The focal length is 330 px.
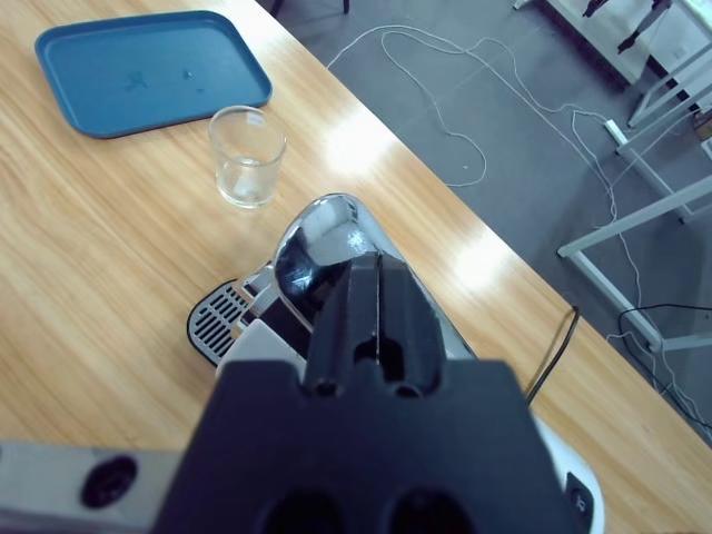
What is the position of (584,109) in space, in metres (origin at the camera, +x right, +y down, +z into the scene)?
(1.567, -1.240, 2.338)

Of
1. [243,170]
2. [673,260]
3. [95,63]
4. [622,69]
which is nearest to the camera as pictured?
[243,170]

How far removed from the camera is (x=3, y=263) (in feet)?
0.931

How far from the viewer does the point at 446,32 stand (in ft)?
6.699

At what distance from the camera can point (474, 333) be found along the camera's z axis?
43.8 cm

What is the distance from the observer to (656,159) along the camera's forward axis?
2.447 metres

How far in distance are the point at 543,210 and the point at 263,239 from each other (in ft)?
5.848

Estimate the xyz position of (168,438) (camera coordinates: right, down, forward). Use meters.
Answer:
(-0.171, 0.135, 0.285)

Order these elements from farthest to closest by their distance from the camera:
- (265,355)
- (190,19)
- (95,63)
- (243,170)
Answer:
(190,19) > (95,63) > (243,170) > (265,355)

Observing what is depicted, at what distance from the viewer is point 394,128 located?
158.4 centimetres

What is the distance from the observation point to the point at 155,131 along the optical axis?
37.7 centimetres

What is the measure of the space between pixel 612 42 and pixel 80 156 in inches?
150.64

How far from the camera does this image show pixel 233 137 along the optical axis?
361 mm

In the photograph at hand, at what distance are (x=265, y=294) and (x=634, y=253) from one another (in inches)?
97.13

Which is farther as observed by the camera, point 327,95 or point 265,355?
point 327,95

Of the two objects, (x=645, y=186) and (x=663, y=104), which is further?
(x=663, y=104)

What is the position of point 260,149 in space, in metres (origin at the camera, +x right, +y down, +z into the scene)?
(-0.120, -0.153, 0.379)

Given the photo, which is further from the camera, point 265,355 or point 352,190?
point 352,190

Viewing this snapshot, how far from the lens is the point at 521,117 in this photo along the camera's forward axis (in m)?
2.001

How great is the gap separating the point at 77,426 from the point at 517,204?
184.8cm

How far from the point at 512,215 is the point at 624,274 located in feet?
2.641

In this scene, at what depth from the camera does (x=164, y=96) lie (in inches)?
15.47

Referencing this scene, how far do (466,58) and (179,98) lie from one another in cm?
216.1
